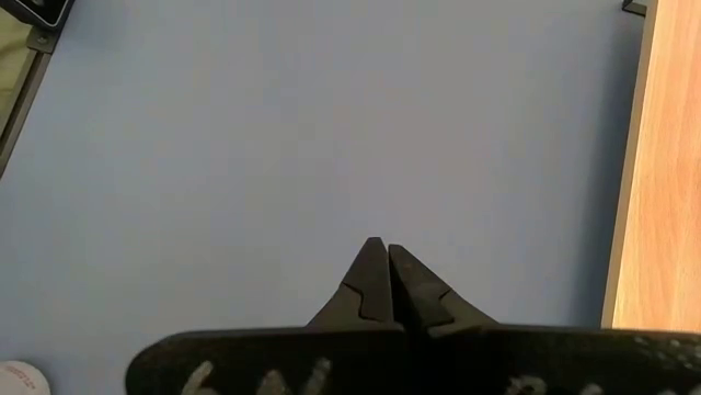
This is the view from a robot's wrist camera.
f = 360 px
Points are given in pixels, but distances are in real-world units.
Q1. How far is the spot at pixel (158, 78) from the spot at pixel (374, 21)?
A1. That's roughly 212mm.

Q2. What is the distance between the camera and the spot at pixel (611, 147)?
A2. 342mm, roughly.

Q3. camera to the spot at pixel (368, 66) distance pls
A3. Looks like 340mm.

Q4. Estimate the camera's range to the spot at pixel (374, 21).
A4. That's 347mm.

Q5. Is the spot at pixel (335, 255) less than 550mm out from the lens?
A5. Yes

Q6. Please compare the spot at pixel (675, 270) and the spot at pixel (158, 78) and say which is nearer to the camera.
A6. The spot at pixel (675, 270), I think.

